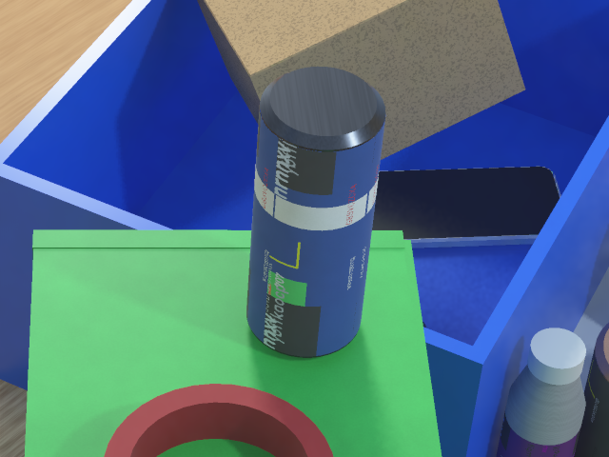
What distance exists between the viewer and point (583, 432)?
1.18m

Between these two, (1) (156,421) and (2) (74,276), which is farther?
(2) (74,276)

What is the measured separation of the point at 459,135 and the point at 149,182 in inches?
8.86

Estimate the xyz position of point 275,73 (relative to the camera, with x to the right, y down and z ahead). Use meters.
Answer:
(-0.016, -0.088, 1.174)

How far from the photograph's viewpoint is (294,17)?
1.20m

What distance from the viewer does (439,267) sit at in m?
1.34

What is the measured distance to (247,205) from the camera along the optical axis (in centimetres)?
137.2

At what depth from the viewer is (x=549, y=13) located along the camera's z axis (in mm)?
1396

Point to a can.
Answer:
(313, 209)

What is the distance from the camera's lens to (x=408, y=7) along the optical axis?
1.18 m

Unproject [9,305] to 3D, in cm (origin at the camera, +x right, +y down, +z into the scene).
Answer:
(-17.2, 4.4, 120.1)

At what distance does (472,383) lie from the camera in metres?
1.07

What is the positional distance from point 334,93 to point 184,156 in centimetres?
54.2

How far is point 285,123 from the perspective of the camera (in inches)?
33.59

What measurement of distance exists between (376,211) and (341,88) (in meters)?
0.49

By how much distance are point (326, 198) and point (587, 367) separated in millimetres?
465

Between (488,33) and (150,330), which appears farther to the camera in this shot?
(488,33)

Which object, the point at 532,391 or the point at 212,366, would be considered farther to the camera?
the point at 532,391
